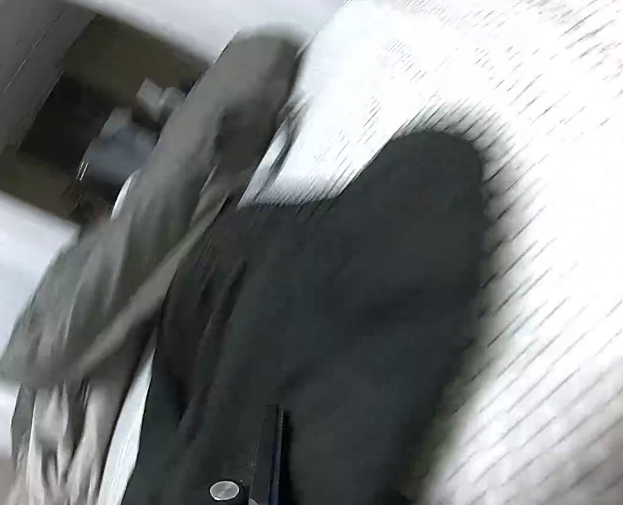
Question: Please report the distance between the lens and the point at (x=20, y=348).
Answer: 53.1cm.

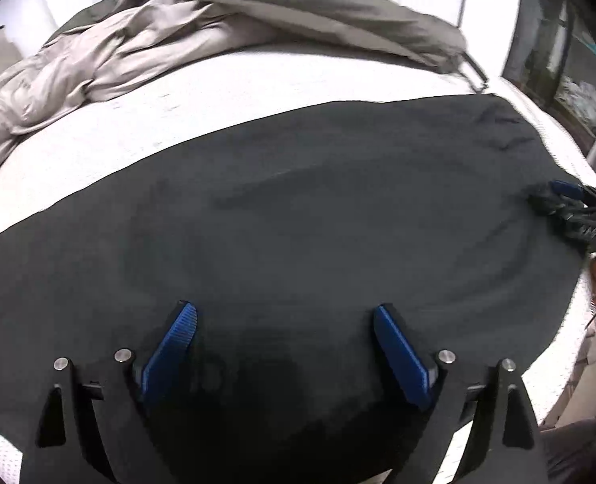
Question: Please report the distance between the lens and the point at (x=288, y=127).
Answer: 21.0cm.

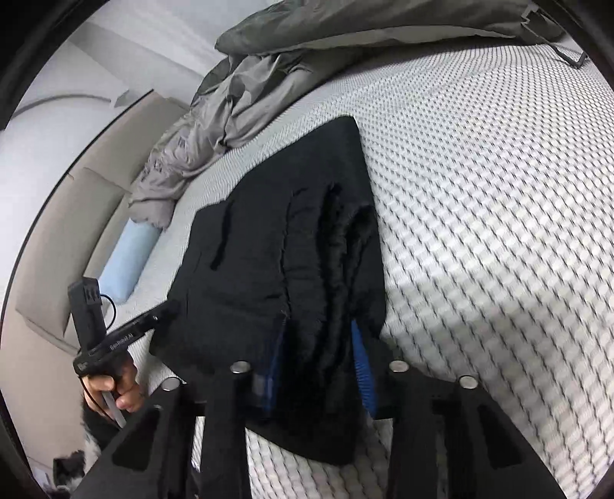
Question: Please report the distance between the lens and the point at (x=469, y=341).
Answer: 9.0cm.

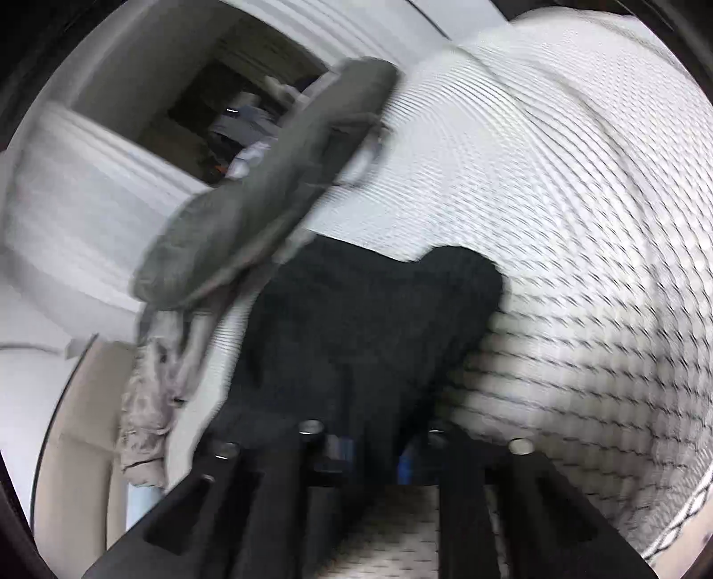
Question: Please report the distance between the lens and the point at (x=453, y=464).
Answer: 6.2cm.

